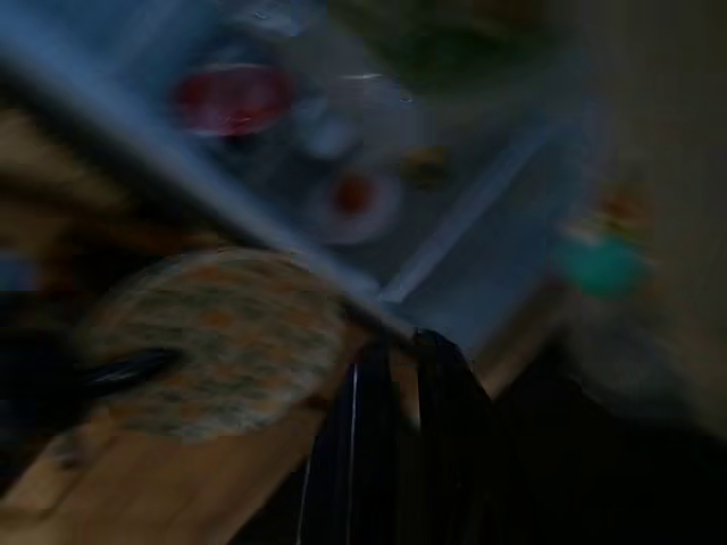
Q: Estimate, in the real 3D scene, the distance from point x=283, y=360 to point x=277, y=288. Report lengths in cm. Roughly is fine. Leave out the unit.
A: 7
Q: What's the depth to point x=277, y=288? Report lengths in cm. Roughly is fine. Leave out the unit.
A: 35
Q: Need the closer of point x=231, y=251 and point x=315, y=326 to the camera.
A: point x=231, y=251
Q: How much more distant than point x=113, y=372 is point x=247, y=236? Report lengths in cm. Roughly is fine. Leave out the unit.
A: 15
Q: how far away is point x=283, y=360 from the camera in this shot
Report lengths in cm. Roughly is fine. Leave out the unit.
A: 38
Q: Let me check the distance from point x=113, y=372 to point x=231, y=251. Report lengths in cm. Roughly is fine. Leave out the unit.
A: 12
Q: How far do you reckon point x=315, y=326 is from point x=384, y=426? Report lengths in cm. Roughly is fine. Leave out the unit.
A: 31
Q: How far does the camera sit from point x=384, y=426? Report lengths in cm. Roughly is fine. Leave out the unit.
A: 8
